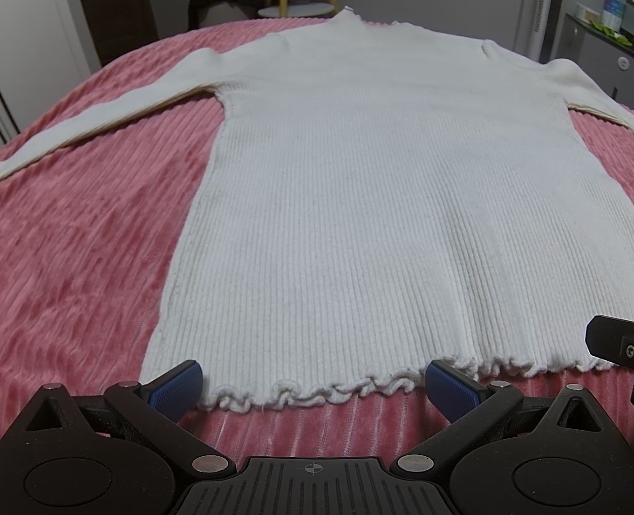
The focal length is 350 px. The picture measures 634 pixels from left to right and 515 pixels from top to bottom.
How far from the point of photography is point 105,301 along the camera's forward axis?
20.3cm

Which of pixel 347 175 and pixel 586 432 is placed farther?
pixel 347 175

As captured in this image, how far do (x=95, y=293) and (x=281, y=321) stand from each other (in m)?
0.138

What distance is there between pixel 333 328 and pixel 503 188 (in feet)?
0.557

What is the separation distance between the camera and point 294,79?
36.3cm

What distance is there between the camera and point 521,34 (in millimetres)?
1291

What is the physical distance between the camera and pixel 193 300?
0.636 ft

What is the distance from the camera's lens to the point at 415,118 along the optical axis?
0.977 ft

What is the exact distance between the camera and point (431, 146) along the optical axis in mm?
270

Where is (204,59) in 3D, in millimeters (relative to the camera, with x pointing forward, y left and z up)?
(398, 148, 267)

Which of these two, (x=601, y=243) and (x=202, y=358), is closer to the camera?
(x=202, y=358)

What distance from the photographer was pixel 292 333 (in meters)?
0.179

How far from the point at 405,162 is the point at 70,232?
0.288 meters

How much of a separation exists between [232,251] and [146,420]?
0.149 meters

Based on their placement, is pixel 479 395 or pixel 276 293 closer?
pixel 479 395

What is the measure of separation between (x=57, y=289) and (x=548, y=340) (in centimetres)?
33.4

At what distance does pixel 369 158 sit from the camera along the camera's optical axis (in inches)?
10.35

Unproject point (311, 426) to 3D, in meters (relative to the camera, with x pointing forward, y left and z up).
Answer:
(0.151, 0.002, -0.079)

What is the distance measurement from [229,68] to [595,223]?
429 millimetres

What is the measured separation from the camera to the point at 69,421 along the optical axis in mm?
62

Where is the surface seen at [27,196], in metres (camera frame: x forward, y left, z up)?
(0.292, 0.325, 0.077)

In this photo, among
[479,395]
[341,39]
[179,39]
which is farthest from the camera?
[179,39]

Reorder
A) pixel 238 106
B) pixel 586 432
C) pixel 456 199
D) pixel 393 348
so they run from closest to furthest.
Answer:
pixel 586 432
pixel 393 348
pixel 456 199
pixel 238 106
